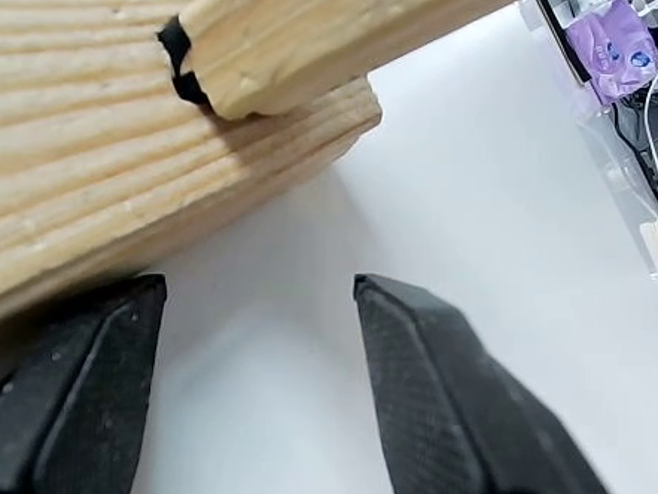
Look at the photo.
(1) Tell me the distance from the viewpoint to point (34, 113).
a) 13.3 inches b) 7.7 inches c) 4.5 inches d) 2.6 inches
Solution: d)
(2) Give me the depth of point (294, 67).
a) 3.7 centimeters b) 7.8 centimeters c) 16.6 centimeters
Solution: b)
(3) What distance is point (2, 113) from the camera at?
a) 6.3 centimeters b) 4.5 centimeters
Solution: a)
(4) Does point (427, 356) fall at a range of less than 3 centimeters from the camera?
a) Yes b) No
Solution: b)
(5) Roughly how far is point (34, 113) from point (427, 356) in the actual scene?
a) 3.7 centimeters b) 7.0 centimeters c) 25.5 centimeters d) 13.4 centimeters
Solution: b)
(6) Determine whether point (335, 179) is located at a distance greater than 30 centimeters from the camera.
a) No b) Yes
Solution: a)
